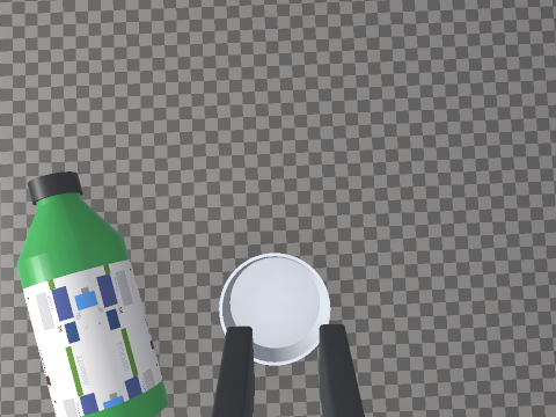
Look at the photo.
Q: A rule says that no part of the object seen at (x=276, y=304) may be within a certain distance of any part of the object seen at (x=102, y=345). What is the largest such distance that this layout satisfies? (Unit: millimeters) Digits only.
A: 46
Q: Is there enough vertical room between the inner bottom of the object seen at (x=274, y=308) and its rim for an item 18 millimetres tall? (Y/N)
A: Y
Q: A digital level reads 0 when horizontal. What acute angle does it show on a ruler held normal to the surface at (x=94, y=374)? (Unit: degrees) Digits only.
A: 79
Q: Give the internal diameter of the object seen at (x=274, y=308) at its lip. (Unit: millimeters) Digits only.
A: 64
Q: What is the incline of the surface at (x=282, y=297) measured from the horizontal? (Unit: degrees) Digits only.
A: 0
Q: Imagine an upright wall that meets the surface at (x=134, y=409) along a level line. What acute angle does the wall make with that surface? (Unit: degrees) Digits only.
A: 50
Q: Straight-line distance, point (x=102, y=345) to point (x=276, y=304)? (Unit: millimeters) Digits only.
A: 114
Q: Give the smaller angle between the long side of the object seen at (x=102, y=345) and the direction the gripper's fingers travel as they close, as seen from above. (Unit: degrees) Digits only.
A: 75
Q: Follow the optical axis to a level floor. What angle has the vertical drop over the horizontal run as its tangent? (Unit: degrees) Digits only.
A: 86
